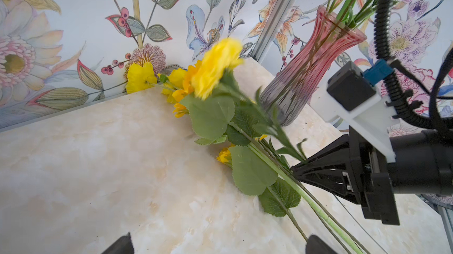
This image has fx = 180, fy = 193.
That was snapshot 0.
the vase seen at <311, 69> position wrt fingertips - Right: 0.18m, then up: 0.06m, then forward: 0.31m
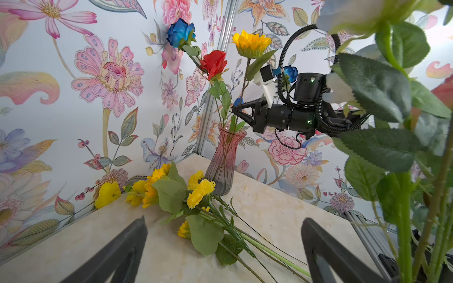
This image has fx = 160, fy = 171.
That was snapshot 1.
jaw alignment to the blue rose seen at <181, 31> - Left: 0.11m, then up: 0.13m
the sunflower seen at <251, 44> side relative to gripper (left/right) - Right
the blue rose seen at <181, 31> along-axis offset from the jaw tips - 0.40m
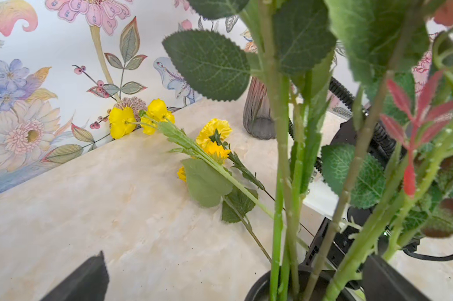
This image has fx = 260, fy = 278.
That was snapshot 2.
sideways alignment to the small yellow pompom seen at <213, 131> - Left: 0.05m
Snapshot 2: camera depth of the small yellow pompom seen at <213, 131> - 0.54m
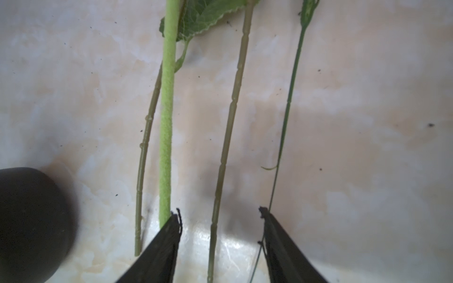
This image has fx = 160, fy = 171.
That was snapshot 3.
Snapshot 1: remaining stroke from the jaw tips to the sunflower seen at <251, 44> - 0.31m
